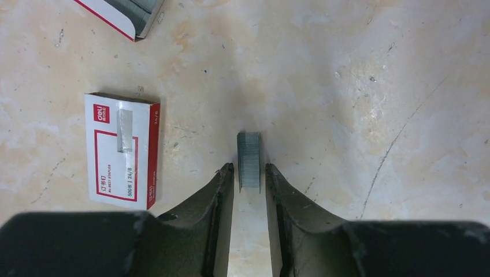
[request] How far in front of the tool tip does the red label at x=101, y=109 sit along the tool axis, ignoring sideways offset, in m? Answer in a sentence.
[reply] Along the tool axis, the red label at x=101, y=109 sits beyond the tool tip by 0.021 m.
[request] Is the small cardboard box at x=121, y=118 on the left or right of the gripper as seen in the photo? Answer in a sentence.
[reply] With respect to the fingers, the small cardboard box at x=121, y=118 is located on the left.
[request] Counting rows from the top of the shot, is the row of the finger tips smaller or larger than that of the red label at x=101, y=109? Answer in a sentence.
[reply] The row number is larger for the finger tips.
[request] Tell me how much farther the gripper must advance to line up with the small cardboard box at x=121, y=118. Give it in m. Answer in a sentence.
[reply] The approach-axis offset between the TCP and the small cardboard box at x=121, y=118 is 0.017 m.
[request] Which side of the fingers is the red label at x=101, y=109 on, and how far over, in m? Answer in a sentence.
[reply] The horizontal offset in the image from the tool tip to the red label at x=101, y=109 is 0.083 m to the left.
